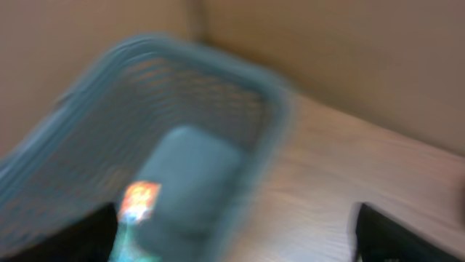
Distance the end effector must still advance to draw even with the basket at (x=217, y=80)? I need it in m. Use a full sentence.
The approach depth from the fingertips to the basket at (x=217, y=80) is about 0.292 metres.
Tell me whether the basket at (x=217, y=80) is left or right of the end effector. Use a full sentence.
Measured against the claw, the basket at (x=217, y=80) lies left.
